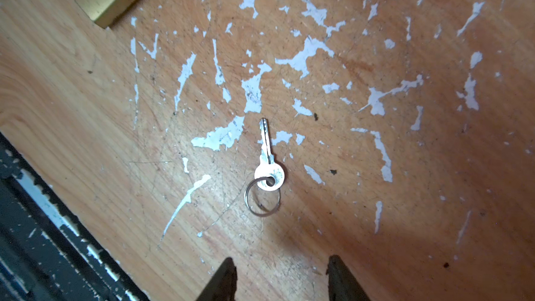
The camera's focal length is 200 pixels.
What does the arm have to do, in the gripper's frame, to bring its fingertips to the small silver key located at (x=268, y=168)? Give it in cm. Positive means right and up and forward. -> -0.8, 1.8, 5.2
